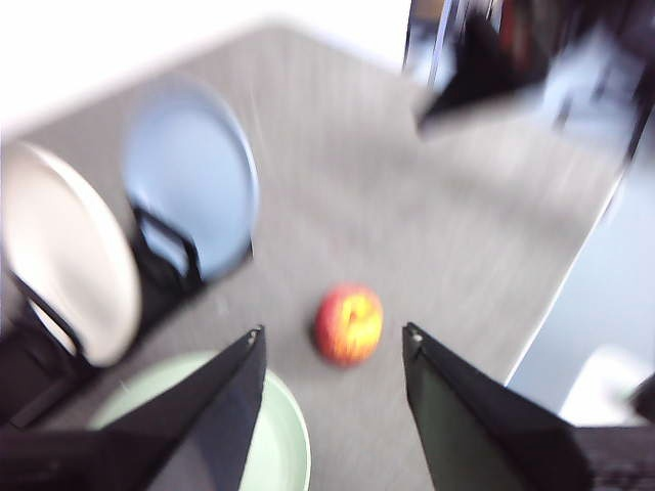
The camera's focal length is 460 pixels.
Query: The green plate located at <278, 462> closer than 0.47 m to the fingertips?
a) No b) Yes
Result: b
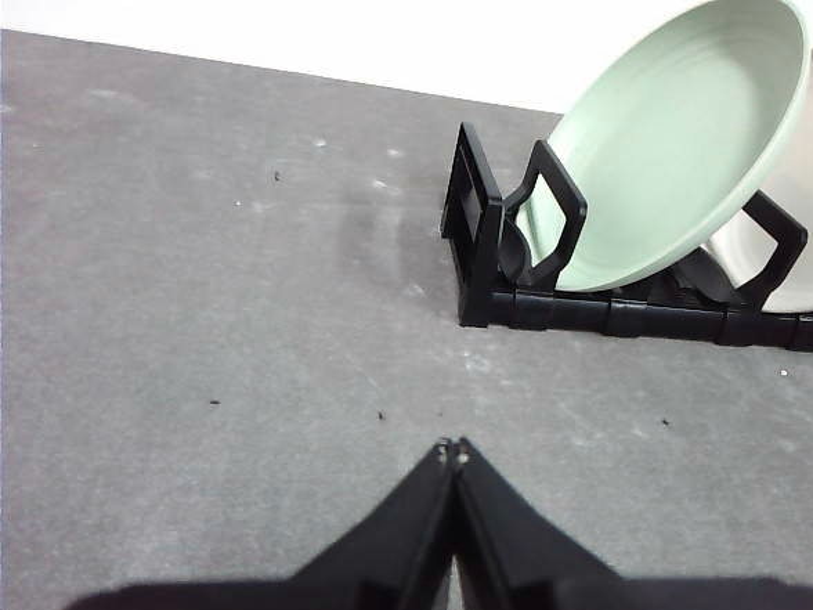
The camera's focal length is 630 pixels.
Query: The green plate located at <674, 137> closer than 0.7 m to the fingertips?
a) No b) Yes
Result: b
